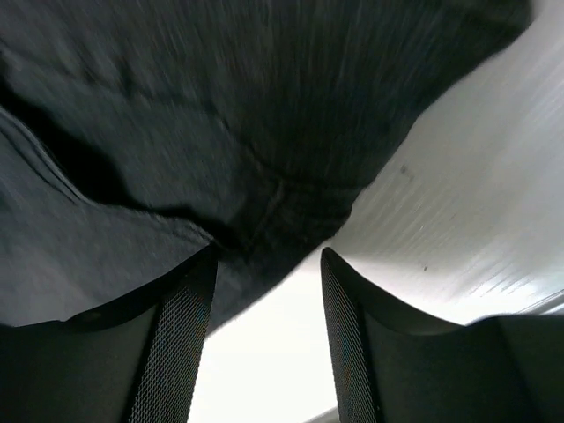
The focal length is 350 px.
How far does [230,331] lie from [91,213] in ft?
0.385

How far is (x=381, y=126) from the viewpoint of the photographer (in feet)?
0.326

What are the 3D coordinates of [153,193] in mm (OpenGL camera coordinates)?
(-50, 9, -134)

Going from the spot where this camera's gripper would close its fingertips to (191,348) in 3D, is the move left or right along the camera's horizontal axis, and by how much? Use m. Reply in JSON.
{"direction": "left", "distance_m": 0.022}

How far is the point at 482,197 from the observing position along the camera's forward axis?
114 millimetres

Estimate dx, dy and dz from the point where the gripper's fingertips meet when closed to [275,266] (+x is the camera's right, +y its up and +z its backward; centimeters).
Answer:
(0.3, -0.5, 0.1)

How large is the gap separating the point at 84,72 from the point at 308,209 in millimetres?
85

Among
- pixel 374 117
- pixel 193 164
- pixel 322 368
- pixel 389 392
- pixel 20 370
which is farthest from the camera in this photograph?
pixel 322 368

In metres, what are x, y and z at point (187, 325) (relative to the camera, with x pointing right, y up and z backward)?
(-0.028, -0.032, -0.102)

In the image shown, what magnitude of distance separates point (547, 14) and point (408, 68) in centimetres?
3.1

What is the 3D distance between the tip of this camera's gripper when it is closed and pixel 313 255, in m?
0.020

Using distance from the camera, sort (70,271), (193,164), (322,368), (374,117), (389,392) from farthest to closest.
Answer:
(322,368), (70,271), (193,164), (374,117), (389,392)

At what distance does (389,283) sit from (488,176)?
2.58 inches

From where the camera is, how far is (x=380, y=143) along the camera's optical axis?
0.104 m

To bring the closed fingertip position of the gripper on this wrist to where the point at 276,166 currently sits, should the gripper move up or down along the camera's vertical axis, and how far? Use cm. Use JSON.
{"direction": "up", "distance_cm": 3.3}

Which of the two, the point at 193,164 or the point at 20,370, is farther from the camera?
the point at 193,164

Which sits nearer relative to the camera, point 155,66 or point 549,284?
point 155,66

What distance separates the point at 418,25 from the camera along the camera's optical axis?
7.9cm

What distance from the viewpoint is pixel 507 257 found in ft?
0.425

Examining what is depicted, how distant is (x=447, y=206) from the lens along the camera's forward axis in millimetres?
120

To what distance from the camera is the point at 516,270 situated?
13.3 centimetres

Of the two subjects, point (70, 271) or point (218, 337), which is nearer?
point (70, 271)

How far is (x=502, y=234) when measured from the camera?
123 millimetres

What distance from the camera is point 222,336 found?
231mm

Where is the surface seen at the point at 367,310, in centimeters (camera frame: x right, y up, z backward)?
(2.1, -2.3, -8.3)

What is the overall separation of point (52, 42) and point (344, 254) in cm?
12.7

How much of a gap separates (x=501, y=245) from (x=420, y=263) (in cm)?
3.0
